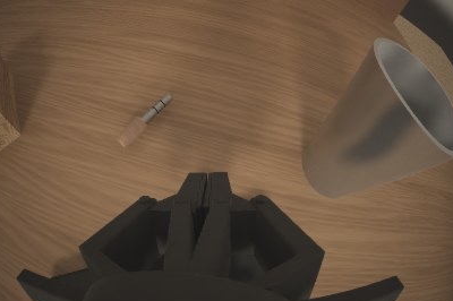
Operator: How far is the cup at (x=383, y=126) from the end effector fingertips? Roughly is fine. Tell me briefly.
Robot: Around 4 inches, I'd say.
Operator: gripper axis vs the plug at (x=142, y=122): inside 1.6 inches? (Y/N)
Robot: N
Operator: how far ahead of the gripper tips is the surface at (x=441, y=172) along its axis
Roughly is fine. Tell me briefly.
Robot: 3 inches more.
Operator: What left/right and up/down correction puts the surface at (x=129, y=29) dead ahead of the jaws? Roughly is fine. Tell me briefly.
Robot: Move the gripper 4 inches left and 5 inches up.
